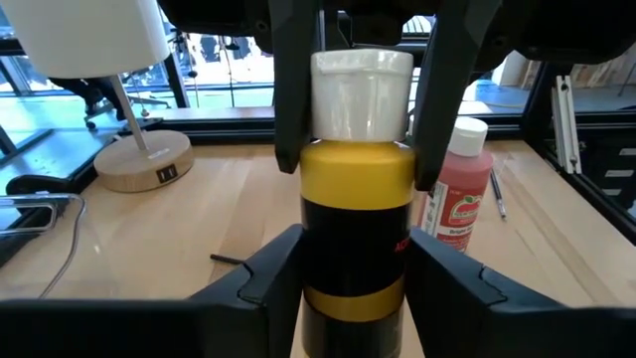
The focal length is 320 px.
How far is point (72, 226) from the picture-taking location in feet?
1.353

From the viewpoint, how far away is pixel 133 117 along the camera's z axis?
47.4 cm

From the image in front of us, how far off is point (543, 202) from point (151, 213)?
0.522 metres

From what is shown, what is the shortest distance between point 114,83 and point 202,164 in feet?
0.540

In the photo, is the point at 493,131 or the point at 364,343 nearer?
the point at 364,343

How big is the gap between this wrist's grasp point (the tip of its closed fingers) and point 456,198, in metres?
0.185

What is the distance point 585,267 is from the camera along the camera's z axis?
0.335 m

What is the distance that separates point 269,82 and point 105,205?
111.93 inches

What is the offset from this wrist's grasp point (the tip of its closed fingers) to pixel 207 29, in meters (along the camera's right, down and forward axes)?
(-0.061, -0.088, 0.034)

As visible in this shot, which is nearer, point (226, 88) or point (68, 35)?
point (68, 35)

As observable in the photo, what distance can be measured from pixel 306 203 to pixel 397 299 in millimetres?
38

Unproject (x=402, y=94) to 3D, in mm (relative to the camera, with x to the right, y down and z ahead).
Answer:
(21, -22, 81)

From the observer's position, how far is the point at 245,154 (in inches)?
21.44

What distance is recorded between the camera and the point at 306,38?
8.7 cm

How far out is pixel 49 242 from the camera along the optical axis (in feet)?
1.279

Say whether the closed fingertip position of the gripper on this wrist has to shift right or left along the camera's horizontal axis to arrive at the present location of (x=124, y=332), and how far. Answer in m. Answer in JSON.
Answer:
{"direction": "left", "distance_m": 0.032}

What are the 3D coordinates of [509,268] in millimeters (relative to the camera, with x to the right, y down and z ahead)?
(199, 91, 337)

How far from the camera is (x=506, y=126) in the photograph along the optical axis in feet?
1.852

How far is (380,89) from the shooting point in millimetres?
78

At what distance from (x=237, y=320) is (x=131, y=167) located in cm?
49.6

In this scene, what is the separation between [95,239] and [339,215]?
42.4 cm

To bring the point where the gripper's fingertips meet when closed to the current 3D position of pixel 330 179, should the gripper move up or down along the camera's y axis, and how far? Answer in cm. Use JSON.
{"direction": "up", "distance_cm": 2.0}

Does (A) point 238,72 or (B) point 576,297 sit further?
(A) point 238,72

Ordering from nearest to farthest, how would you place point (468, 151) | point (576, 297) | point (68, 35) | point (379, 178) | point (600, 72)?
point (379, 178) → point (468, 151) → point (576, 297) → point (68, 35) → point (600, 72)

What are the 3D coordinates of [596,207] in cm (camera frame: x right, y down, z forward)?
(36.3, 3.3, 41.9)

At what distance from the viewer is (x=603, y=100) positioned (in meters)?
2.706

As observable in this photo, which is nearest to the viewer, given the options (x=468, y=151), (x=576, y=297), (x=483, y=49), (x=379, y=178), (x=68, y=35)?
(x=379, y=178)
